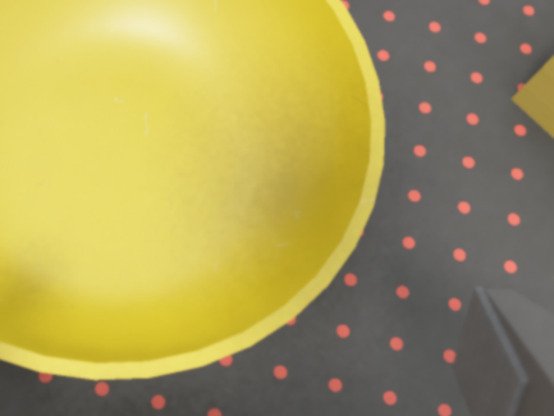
Q1. Estimate the distance from the camera to the bowl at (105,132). Report lengths in centimetres.
A1. 19.6

Q2. Is the gripper lined up with the surface at (122,99) to within 5 cm?
A2. Yes

Q3. Which way is the bowl from the gripper, left or right?
A3. left

Q4. How far does the hand have to reach forward to get level with the surface at (122,99)? Report lengths in centimetres.
A4. 10.7

